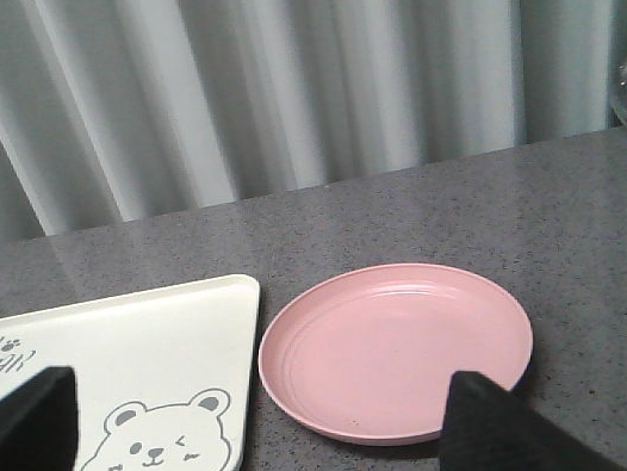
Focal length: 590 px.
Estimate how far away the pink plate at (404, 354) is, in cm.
41.3
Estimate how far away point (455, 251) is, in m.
0.563
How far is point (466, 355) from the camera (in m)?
0.428
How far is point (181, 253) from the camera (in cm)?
70.3
